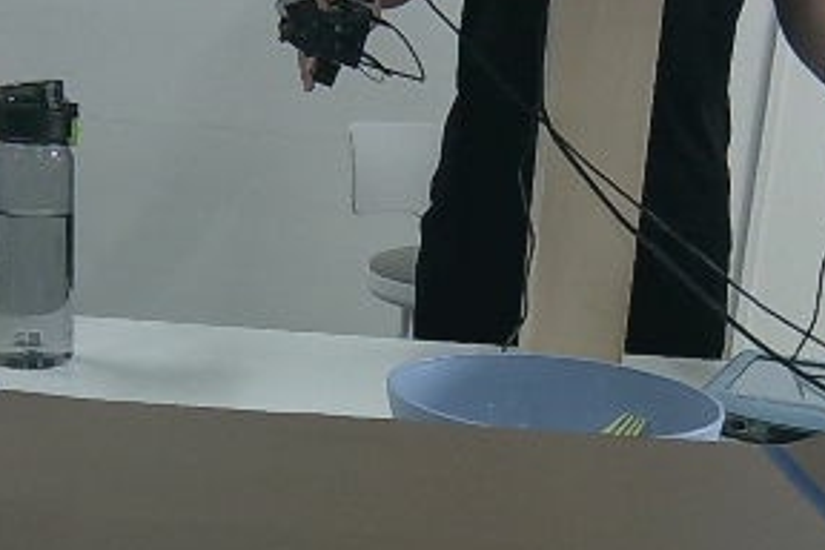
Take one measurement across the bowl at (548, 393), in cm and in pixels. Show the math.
Actual span ≈ 19.7 cm
Edge pixels: (388, 380), (719, 407)
Span in the image = √((719 − 388)² + (407 − 380)²) = 332 px
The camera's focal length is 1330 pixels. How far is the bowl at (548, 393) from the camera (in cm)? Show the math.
Distance from the camera = focal length × actual span ÷ span in the image = 1330 × 19.7 ÷ 332 = 78.9 cm
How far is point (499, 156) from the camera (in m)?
1.433
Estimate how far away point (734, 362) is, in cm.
122.0
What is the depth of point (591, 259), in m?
1.233
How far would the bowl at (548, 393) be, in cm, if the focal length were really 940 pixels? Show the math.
Distance from the camera = focal length × actual span ÷ span in the image = 940 × 19.7 ÷ 332 = 55.8 cm
